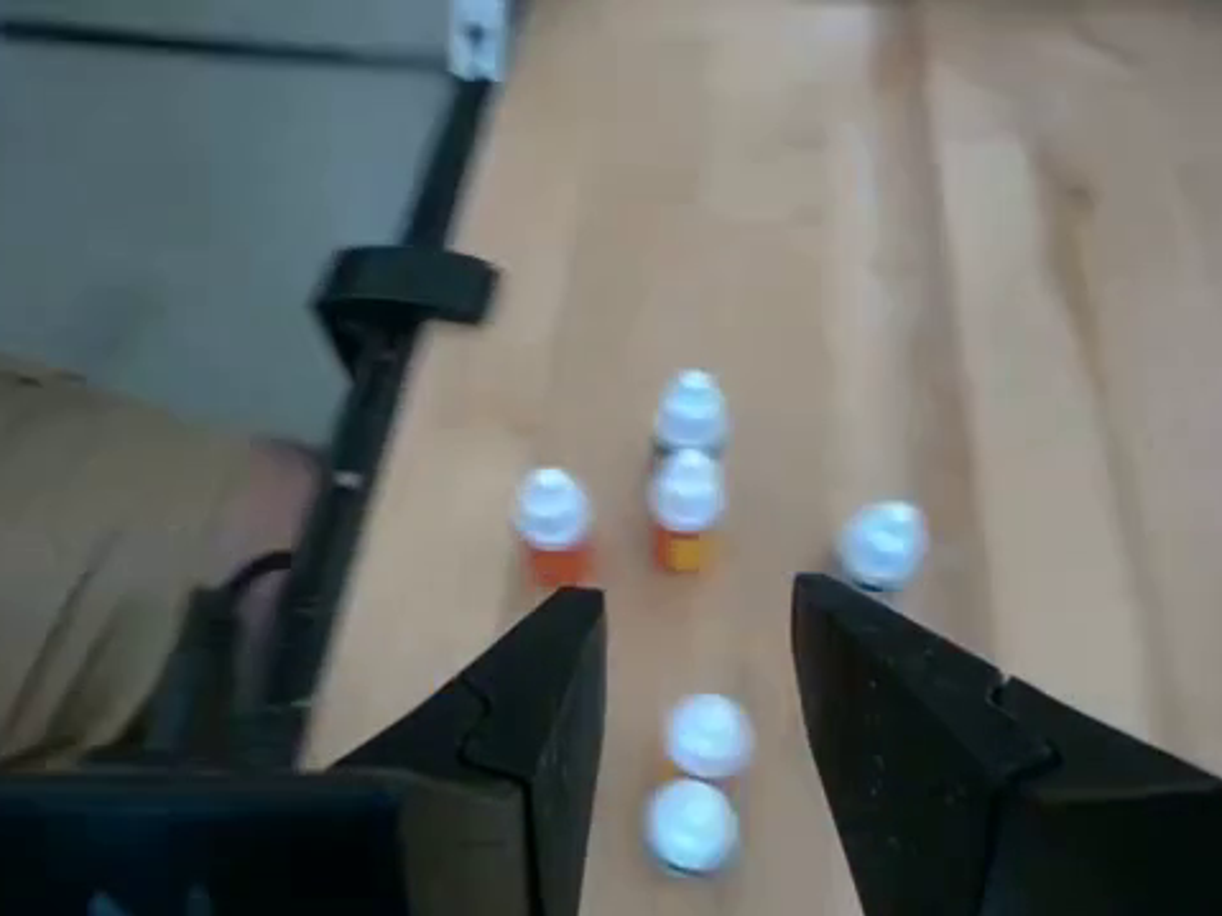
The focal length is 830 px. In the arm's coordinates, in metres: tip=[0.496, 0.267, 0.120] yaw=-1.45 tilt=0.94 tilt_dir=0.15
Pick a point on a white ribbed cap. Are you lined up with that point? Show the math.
White ribbed cap: pixel (687, 815)
Where the gripper would land if lowered vertically: (687, 752)
Offset right in the image ~ -0.001 m
Offset up in the image ~ -0.013 m
Image right, in the arm's axes = (cos(yaw), sin(yaw)) = (cos(-1.45), sin(-1.45)) = (0.121, -0.993)
Image up, in the arm's axes = (-sin(yaw), cos(yaw)) = (0.993, 0.121)
Move = offset right * image right + offset up * image up = -0.001 * (0.121, -0.993) + (-0.013) * (0.993, 0.121) = (-0.013, -0.001) m
Target = tip + move = (0.496, 0.267) + (-0.013, -0.001) = (0.483, 0.266) m
Length of the move = sqrt((-0.013)**2 + (-0.001)**2) = 0.013 m
Lined up (within 0.02 m)? 0.013 < 0.02, so yes
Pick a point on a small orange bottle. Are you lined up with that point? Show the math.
Small orange bottle: pixel (552, 501)
Where the gripper would land if lowered vertically: (687, 752)
Offset right in the image ~ -0.031 m
Offset up in the image ~ 0.058 m
Image right, in the arm's axes = (cos(yaw), sin(yaw)) = (cos(-1.45), sin(-1.45)) = (0.121, -0.993)
Image up, in the arm's axes = (-sin(yaw), cos(yaw)) = (0.993, 0.121)
Move = offset right * image right + offset up * image up = -0.031 * (0.121, -0.993) + 0.058 * (0.993, 0.121) = (0.054, 0.038) m
Target = tip + move = (0.496, 0.267) + (0.054, 0.038) = (0.550, 0.305) m
Length of the move = sqrt(0.054**2 + 0.038**2) = 0.066 m
Lined up (within 0.02 m)? 0.066 >= 0.02, so no
